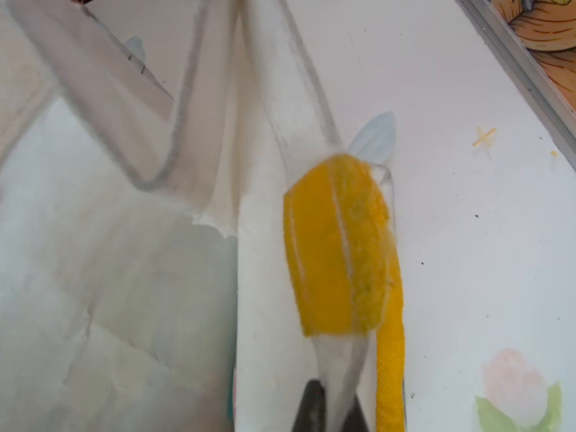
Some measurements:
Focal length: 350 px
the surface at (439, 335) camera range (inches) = 10
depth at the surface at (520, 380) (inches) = 9
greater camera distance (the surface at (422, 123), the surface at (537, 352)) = surface at (422, 123)
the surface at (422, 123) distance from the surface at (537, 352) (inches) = 7
